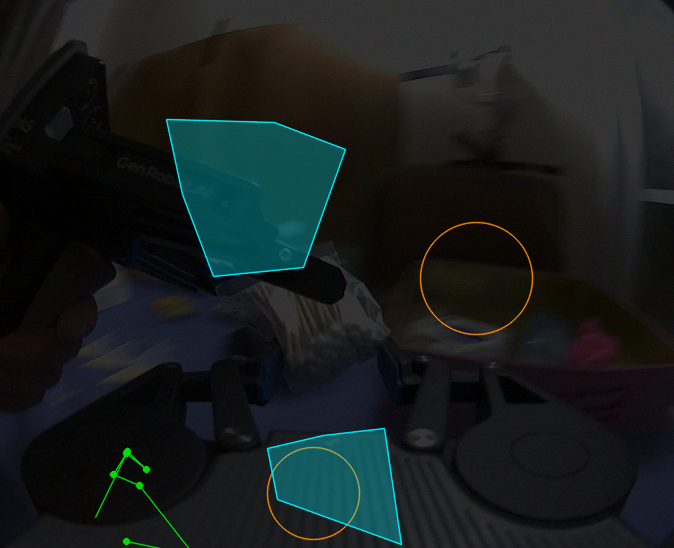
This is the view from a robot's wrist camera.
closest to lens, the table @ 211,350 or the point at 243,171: The table @ 211,350
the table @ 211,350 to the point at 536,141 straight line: 0.608 m
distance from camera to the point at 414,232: 0.489 m
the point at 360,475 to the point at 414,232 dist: 0.471 m
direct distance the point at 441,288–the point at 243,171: 0.414 m
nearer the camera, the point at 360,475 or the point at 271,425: The point at 360,475
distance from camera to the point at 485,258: 0.472 m
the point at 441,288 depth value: 0.470 m
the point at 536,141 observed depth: 0.440 m
